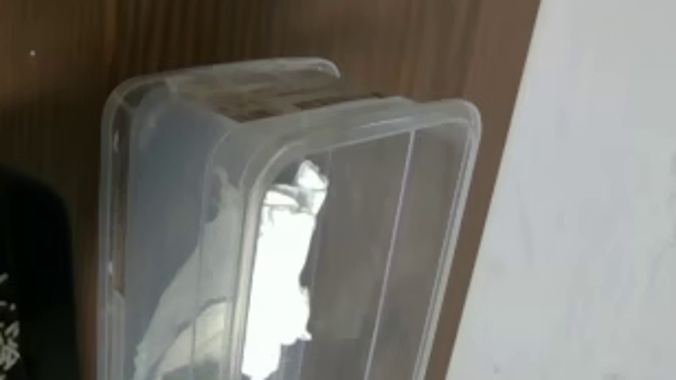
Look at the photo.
distance from the point at (240, 157) to the point at (547, 350) (cm)? Reply in plain English.
Going straight from the point at (240, 157) to the point at (547, 350) covers 41.7 cm.
Find which of the point at (365, 42) and the point at (88, 203) lies farther from the camera. Reply in plain English.
Of the two, the point at (365, 42) and the point at (88, 203), the farther is the point at (365, 42).
Roughly how far is the point at (88, 203) from the point at (595, 20) in the actual scene (cm)? Reply in plain English.
From the point at (88, 203) to the point at (595, 20) it is 37.1 cm.
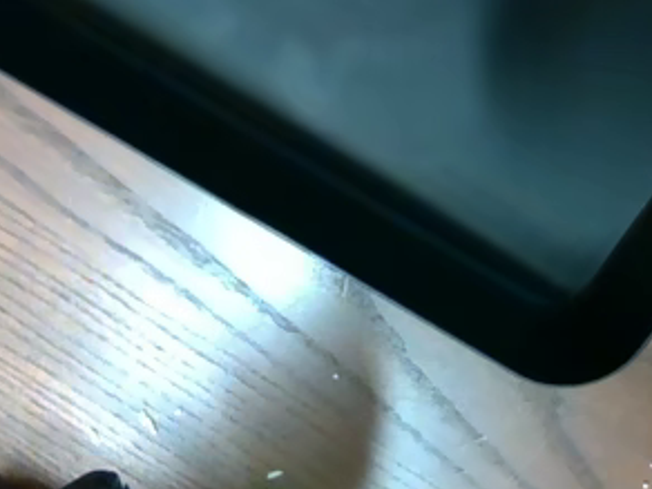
distance from the point at (646, 472) to the point at (539, 327) (cm)? Reply in plain English.
Going straight from the point at (646, 472) to the point at (539, 327) covers 7.5 cm.
Find which of the point at (577, 181) and the point at (438, 478) lies farther from the camera. Reply in plain English.
Of the two, the point at (577, 181) and the point at (438, 478), the farther is the point at (438, 478).
Roughly how far is the point at (577, 181) from the point at (599, 387) in the actual scene (cm)? Reply in plain English.
From the point at (577, 181) to the point at (599, 387) it is 7.4 cm.
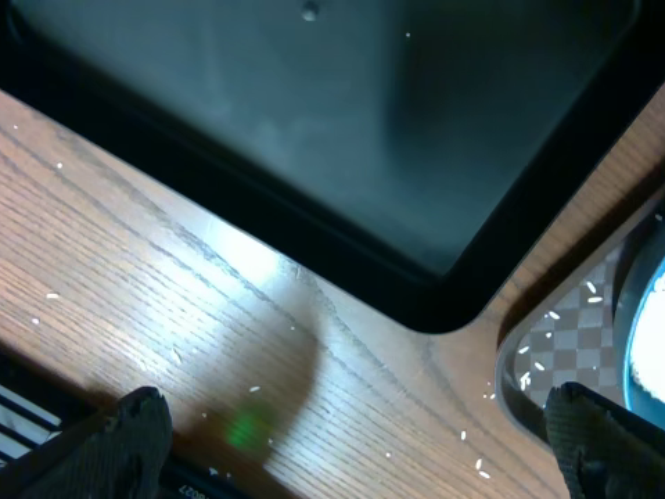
distance from the point at (90, 92) to the point at (24, 313) (cm)? Reply in plain English.
Going straight from the point at (90, 92) to the point at (24, 313) covers 14.1 cm.
Find which of the point at (335, 258) and the point at (24, 313) lies farther from the camera. Reply in plain English.
Of the two, the point at (335, 258) and the point at (24, 313), the farther is the point at (24, 313).
Roughly how far is the point at (337, 343) from the point at (597, 330) in the actual scene (cm)? Reply in plain English.
From the point at (337, 343) to the point at (597, 330) it is 14.2 cm.
